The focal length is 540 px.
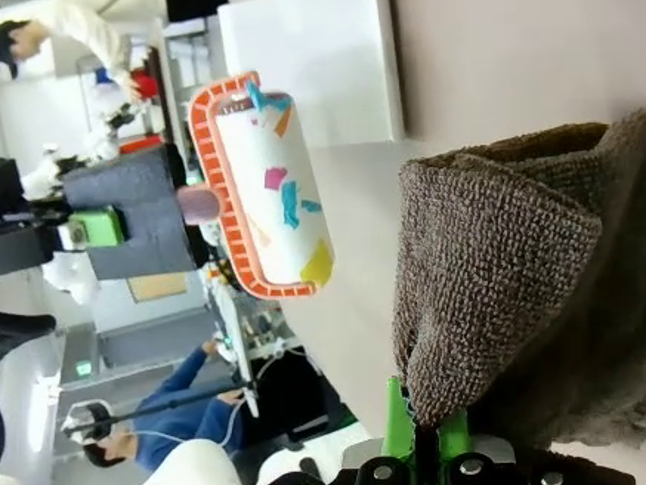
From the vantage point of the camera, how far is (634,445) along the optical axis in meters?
0.195

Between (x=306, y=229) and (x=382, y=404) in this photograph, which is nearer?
(x=306, y=229)

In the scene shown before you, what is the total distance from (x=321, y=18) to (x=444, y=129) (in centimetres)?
10.3

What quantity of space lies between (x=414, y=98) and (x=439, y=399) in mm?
238

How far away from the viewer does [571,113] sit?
201 millimetres

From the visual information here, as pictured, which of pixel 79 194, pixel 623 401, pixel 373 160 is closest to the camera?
pixel 623 401

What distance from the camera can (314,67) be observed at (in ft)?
1.063

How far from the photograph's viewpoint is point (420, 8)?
28.3 cm

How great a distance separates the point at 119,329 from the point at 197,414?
11.229 feet

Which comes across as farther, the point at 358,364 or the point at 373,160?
the point at 358,364

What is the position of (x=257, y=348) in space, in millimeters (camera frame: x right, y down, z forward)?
(-277, 449, 2254)

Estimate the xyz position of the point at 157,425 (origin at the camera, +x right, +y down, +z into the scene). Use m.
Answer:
(-0.791, 0.870, 2.396)

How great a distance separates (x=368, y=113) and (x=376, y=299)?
0.606 feet

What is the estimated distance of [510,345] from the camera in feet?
0.362

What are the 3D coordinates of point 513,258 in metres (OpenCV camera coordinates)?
(0.039, 0.003, 0.105)

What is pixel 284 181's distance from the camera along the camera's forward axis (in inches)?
10.76

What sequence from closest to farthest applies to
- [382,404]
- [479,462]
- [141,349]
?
1. [479,462]
2. [382,404]
3. [141,349]

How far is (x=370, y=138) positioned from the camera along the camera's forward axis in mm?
338

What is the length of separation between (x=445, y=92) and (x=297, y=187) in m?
0.097

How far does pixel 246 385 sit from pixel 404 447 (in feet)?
7.373

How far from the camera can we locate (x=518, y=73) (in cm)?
22.5

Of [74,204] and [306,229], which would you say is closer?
[306,229]

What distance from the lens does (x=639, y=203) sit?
145mm
